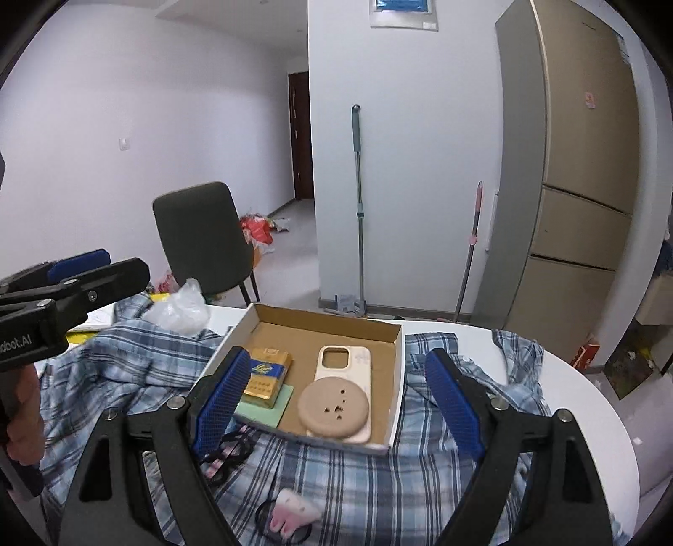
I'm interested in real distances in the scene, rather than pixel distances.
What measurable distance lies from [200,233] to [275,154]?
2.767 m

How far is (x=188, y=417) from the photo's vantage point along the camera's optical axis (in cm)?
6.2

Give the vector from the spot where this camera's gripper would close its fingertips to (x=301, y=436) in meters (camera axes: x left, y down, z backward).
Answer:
(0.036, 0.125, -0.101)

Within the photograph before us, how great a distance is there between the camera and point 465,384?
7.5 cm

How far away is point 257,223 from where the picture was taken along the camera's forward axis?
236.0cm

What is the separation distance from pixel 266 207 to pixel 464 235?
266.2 cm

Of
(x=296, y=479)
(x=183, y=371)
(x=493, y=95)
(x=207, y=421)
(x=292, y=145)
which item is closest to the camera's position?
(x=207, y=421)

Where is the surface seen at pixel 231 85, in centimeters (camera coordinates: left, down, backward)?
(109.5, -206.1, -197.4)

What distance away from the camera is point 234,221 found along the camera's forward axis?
1054 millimetres

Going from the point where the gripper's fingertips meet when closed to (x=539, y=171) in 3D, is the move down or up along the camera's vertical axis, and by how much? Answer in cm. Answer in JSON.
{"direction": "up", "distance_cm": 39.6}

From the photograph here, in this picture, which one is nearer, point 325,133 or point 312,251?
point 325,133

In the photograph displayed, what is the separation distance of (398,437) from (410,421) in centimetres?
2.6

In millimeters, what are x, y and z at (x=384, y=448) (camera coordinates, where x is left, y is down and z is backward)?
(-48, 165, -211)

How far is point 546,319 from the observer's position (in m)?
0.790

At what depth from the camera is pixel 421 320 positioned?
1496 mm

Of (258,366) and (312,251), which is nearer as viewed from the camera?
(258,366)

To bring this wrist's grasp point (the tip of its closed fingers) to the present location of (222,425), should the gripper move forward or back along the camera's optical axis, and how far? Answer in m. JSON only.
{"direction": "back", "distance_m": 0.056}

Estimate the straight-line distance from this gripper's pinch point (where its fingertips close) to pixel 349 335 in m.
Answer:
0.260

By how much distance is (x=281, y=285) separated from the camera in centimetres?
194.5

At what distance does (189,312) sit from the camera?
1.360ft

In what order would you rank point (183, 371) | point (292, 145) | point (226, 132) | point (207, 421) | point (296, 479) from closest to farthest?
point (207, 421)
point (296, 479)
point (183, 371)
point (226, 132)
point (292, 145)

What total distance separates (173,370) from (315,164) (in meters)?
1.168

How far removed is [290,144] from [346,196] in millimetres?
2979

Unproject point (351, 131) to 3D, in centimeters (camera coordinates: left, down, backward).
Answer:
(-7.8, -71.6, -108.9)

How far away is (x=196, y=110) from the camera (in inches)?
65.60

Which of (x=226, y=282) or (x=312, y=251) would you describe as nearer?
(x=226, y=282)

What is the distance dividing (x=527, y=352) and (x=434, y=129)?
3.504ft
